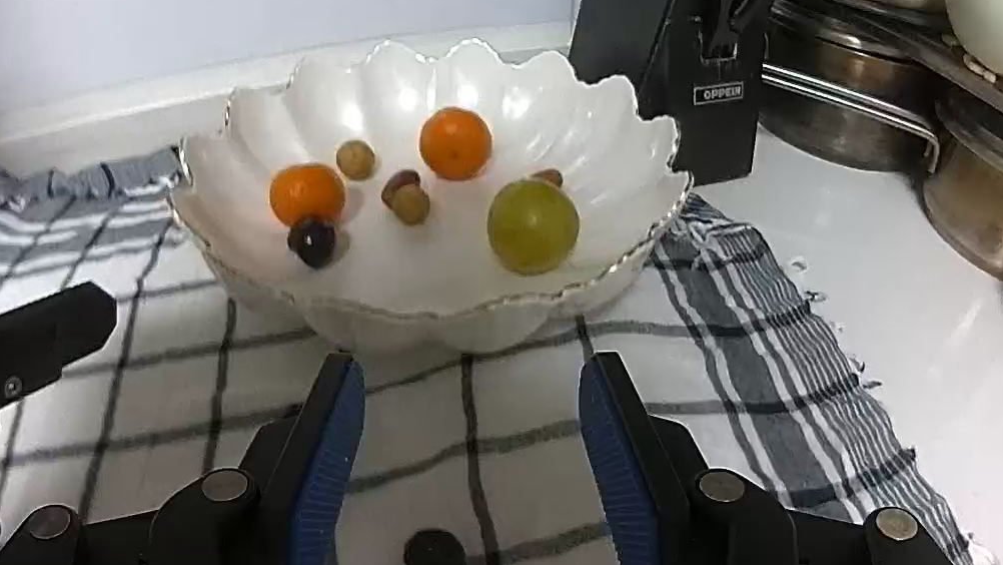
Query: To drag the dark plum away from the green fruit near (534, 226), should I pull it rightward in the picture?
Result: No.
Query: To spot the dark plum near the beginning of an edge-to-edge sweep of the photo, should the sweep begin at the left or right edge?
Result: Left.
